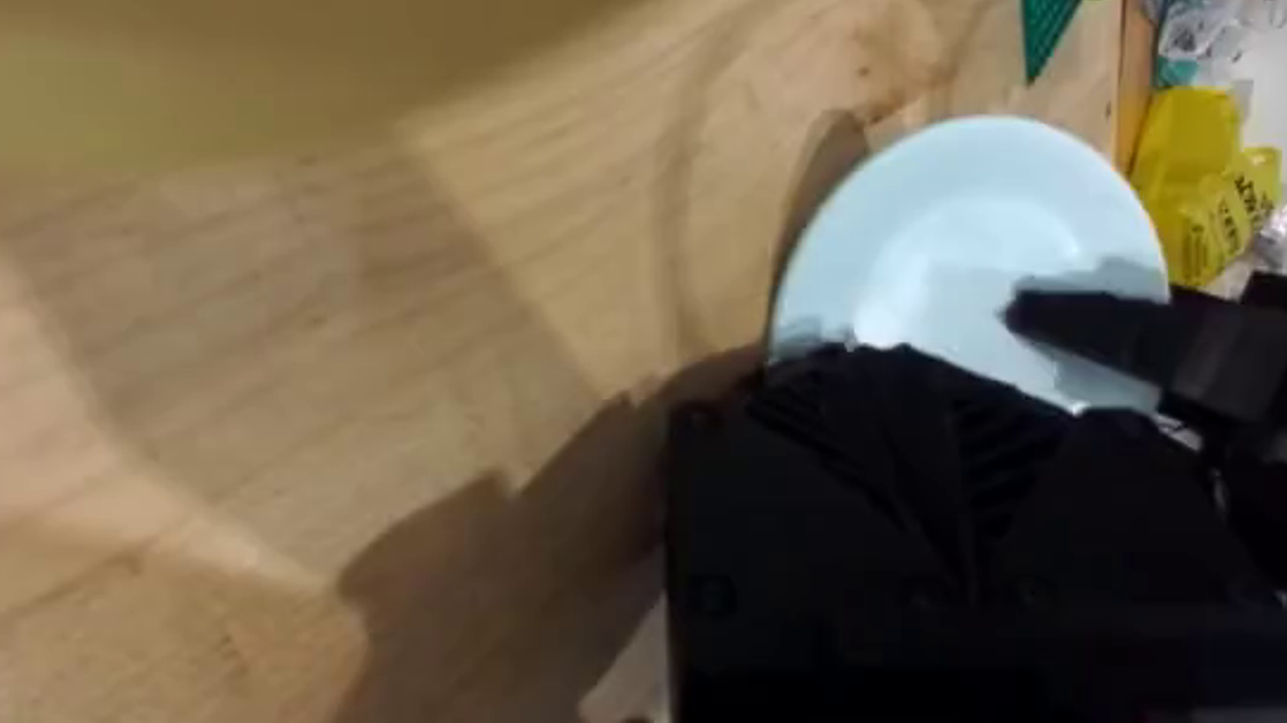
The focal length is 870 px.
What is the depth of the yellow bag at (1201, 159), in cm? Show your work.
Real size ≈ 32.3 cm
Edges: (1174, 90), (1239, 253)
Apparent size = √((1239 − 1174)² + (253 − 90)²) = 175 px
Distance = focal length × real size ÷ apparent size = 870 × 32.3 ÷ 175 = 160.6 cm
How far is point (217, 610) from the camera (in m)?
0.100
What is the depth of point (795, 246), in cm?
19.5
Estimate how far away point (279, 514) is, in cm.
10.5
